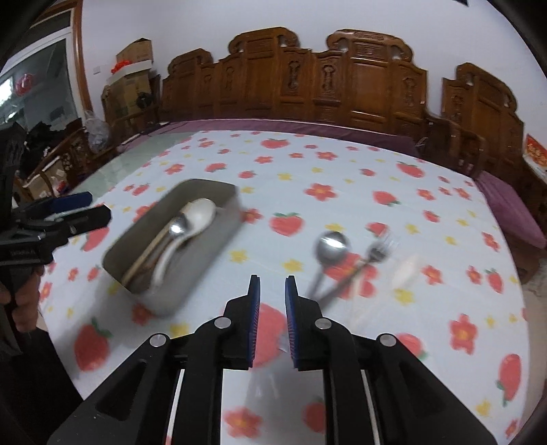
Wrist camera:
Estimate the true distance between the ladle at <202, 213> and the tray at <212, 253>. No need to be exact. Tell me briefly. Roughly 3 in.
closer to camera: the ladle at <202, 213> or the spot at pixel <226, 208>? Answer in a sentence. The spot at pixel <226, 208> is nearer.
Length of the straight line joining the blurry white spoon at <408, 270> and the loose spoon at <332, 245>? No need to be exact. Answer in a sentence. The distance is about 5 in.
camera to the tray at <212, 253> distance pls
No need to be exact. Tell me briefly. About 11 in from the camera.
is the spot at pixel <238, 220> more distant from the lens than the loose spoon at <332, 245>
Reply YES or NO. YES
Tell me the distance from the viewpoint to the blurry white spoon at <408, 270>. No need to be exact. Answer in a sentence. Its depth is about 9 in.
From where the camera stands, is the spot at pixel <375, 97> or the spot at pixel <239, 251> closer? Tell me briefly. The spot at pixel <239, 251>.
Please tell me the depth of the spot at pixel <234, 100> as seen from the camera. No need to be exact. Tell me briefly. Roughly 51 in.
